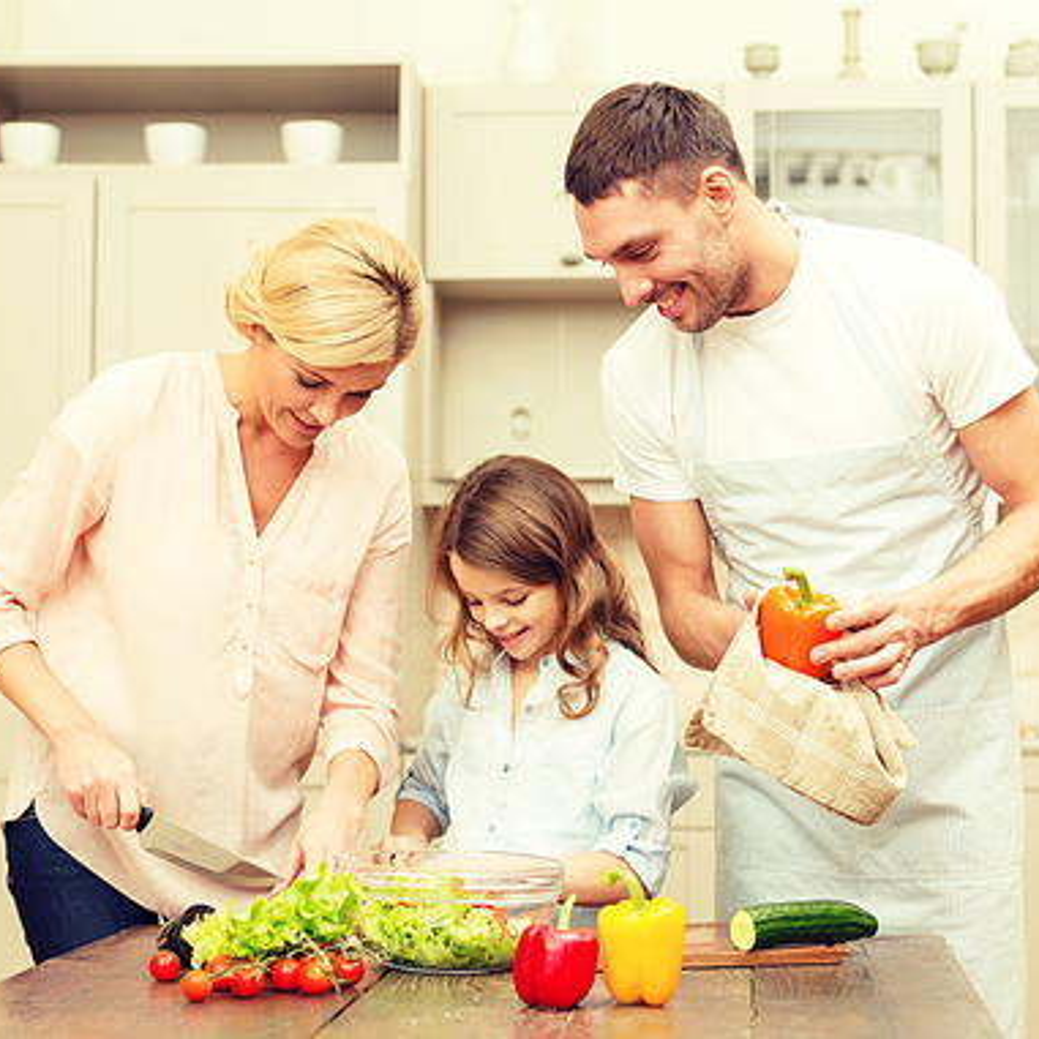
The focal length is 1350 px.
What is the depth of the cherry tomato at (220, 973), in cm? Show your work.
Opposite edges: (220, 954), (220, 992)
True span ≈ 3.4 cm
Span in the image = 992 - 954 = 38 px
Depth = focal length * true span / span in the image = 1350 * 3.4 / 38 = 120.8 cm
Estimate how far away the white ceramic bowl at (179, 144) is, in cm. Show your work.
Opposite edges: (144, 143), (207, 143)
True span ≈ 14.5 cm
Span in the image = 207 - 144 = 63 px
Depth = focal length * true span / span in the image = 1350 * 14.5 / 63 = 310.7 cm
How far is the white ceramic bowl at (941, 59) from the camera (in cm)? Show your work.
Opposite edges: (916, 47), (961, 47)
True span ≈ 10.5 cm
Span in the image = 961 - 916 = 45 px
Depth = focal length * true span / span in the image = 1350 * 10.5 / 45 = 315.0 cm
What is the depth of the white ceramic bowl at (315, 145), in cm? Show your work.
Opposite edges: (281, 142), (343, 142)
True span ≈ 14.2 cm
Span in the image = 343 - 281 = 62 px
Depth = focal length * true span / span in the image = 1350 * 14.2 / 62 = 309.2 cm
